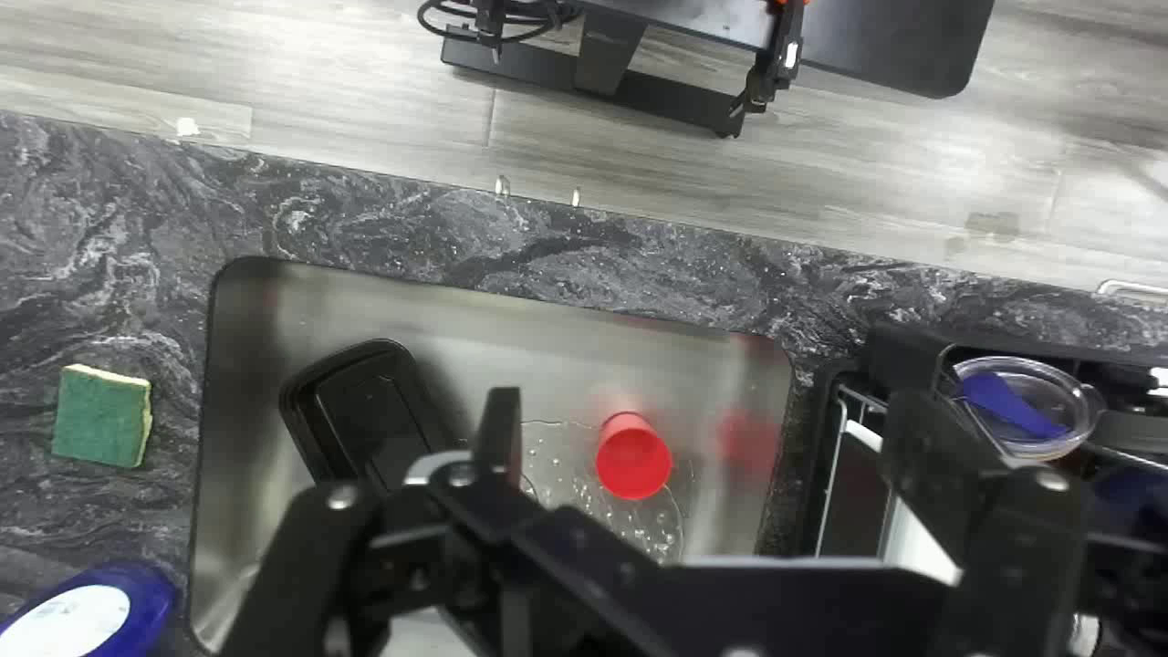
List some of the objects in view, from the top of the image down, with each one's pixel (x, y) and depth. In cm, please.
blue plastic utensil: [988, 391]; 50.3 cm
stainless steel sink: [718, 398]; 75.4 cm
black plastic container: [366, 411]; 74.0 cm
green sponge: [103, 417]; 57.5 cm
red plastic cup: [632, 462]; 68.6 cm
blue bottle: [115, 609]; 56.3 cm

